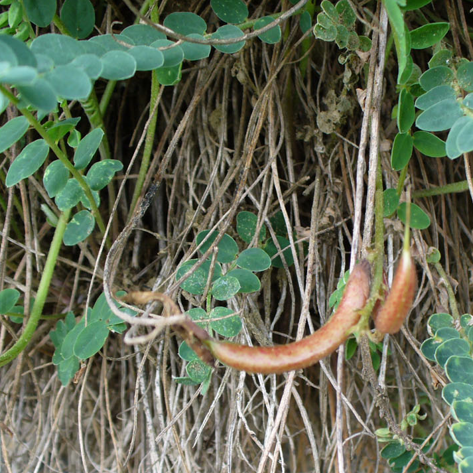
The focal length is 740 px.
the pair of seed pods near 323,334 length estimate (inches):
1.6
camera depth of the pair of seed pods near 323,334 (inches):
5.7
